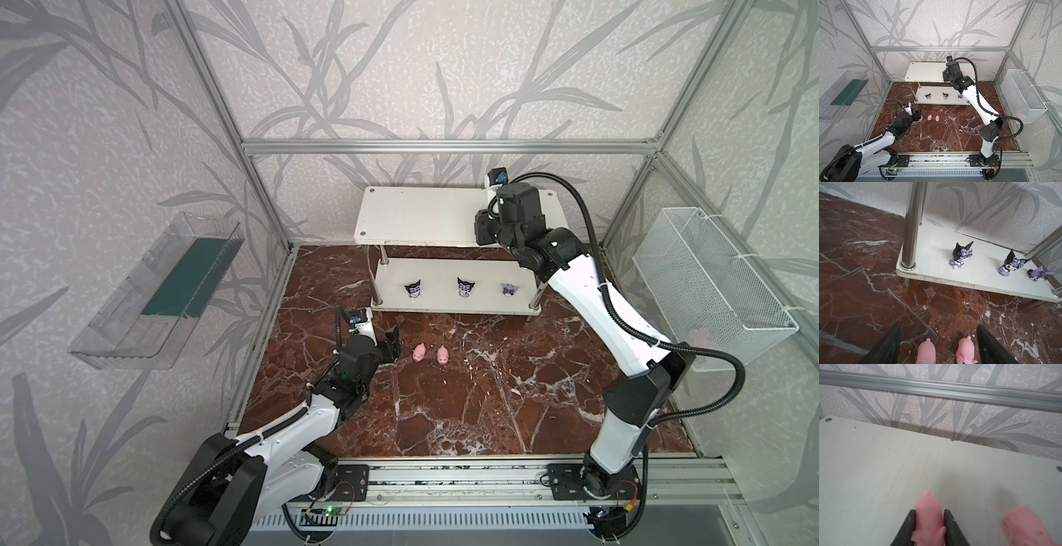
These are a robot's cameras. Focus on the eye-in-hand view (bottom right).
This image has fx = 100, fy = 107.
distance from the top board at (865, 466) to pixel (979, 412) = 13.8 in
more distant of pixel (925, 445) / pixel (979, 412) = pixel (979, 412)
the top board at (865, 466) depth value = 5.9 in
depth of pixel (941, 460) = 6.9 in
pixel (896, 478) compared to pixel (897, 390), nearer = pixel (896, 478)
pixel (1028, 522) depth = 4.2 in
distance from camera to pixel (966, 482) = 6.1 in
